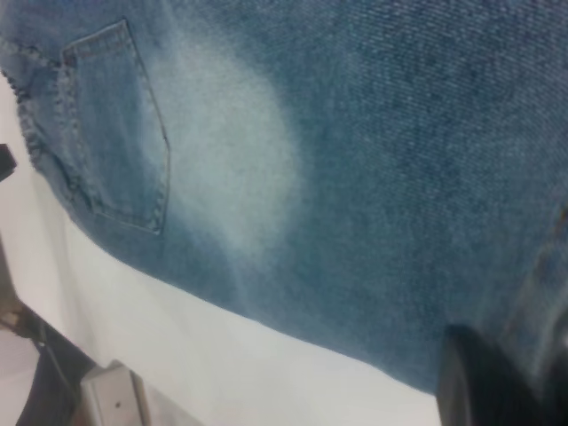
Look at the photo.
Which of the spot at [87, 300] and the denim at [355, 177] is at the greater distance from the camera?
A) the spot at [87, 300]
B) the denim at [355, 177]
A
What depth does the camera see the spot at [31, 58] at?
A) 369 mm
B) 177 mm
A
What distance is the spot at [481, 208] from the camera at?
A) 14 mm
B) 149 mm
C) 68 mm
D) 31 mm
B
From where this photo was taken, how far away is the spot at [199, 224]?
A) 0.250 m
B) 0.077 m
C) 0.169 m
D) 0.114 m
A
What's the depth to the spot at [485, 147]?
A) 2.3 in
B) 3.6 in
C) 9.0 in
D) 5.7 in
D
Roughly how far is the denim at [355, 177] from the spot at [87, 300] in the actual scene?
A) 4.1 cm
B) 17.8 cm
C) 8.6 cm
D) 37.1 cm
D
